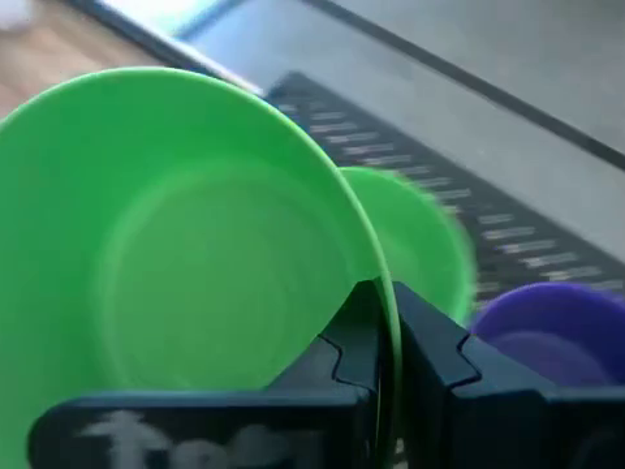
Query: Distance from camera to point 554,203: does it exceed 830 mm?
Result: Yep
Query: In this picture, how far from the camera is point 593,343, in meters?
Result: 0.212 m
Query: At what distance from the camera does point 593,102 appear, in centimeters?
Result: 161.4 cm
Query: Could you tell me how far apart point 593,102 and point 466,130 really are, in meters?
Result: 0.568 m
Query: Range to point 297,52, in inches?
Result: 68.7 in
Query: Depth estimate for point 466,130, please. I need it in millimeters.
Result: 1570 mm
